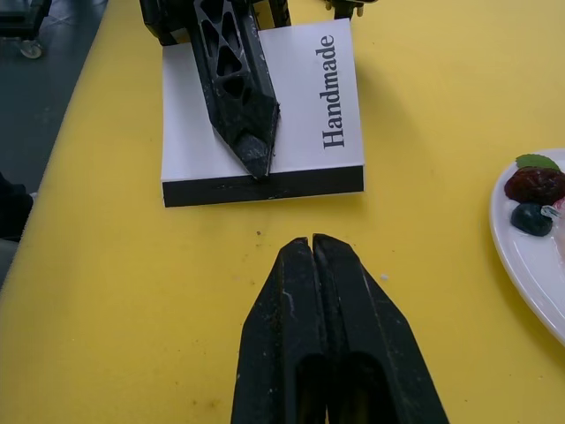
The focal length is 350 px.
When you look at this photo, can you tell me which of the two, point x=164, y=249 or point x=163, y=91, is positioned farther away from the camera that took it?
A: point x=163, y=91
B: point x=164, y=249
Answer:
A
I'd like the distance from the camera to point x=518, y=253.
A: 1.5 inches
B: 2.2 inches
C: 5.1 inches
D: 3.4 inches
Answer:
C
Depth to point x=161, y=203, please.
A: 7.9 inches
B: 5.6 inches
Answer:
B
What's the depth to point x=41, y=275?
A: 7.5 inches
B: 4.7 inches
Answer:
B
Range to point x=514, y=294?
A: 9.0 inches
B: 1.7 inches
C: 5.2 inches
D: 3.0 inches
Answer:
C
How far does the camera sit from point x=405, y=261?
A: 5.3 inches
B: 11.6 inches
Answer:
A
Length of the straight line joining point x=164, y=249 and point x=163, y=91?
A: 5.1 inches
B: 1.6 inches
C: 0.9 inches
D: 2.8 inches
Answer:
D
How far do you reckon point x=518, y=253 is from point x=41, y=275?
A: 6.9 inches
B: 12.2 inches
Answer:
A
